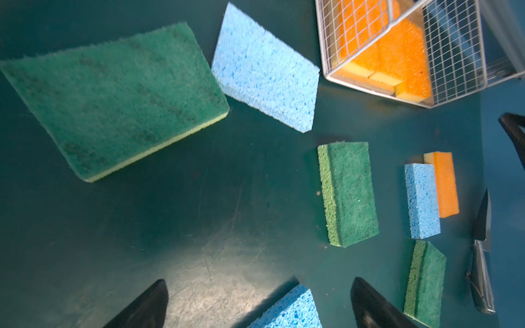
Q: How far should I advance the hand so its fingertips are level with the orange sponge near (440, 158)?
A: 25.4 cm
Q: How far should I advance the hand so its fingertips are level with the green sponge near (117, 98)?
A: 7.0 cm
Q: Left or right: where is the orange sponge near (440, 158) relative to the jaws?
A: right
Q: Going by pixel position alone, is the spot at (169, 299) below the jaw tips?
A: yes
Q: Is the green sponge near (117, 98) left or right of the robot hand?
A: left
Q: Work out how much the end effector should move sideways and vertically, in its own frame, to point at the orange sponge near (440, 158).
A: 33.4 cm right, 4.1 cm down
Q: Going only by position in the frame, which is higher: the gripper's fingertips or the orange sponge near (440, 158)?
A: the orange sponge near (440, 158)
